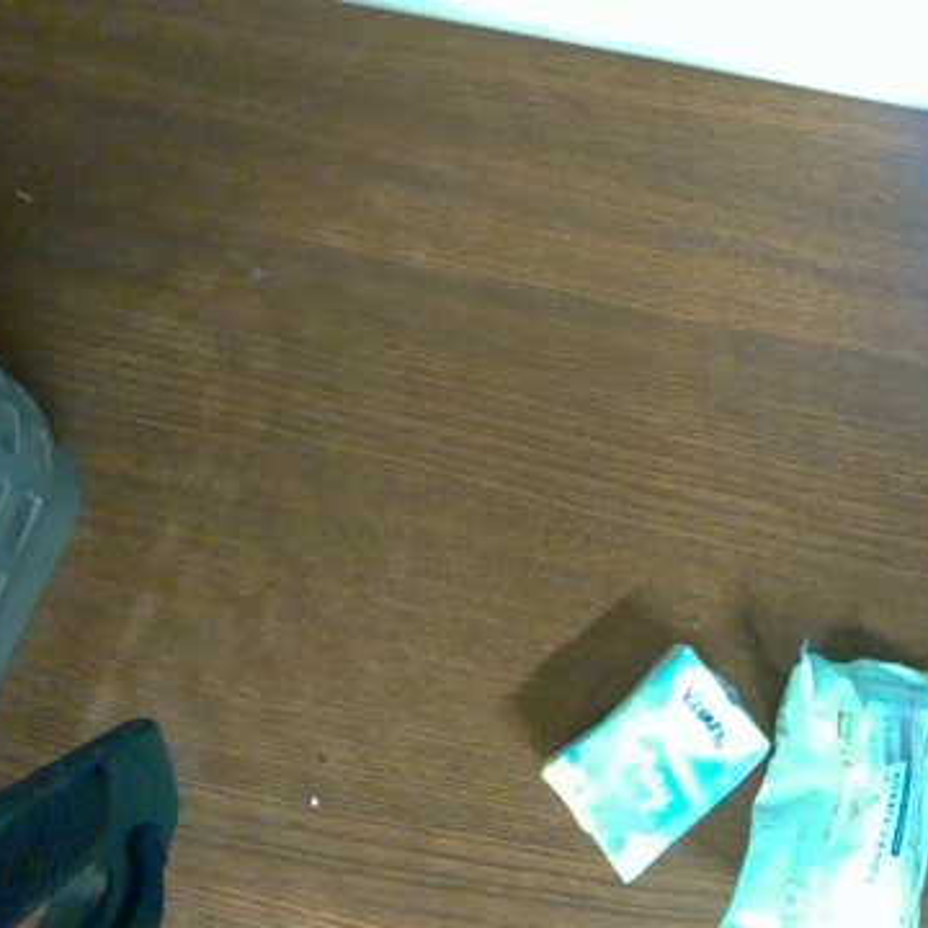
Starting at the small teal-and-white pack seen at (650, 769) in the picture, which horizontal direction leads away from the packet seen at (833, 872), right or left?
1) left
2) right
1) left
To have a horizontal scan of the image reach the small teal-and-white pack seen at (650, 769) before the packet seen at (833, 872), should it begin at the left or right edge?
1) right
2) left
2) left
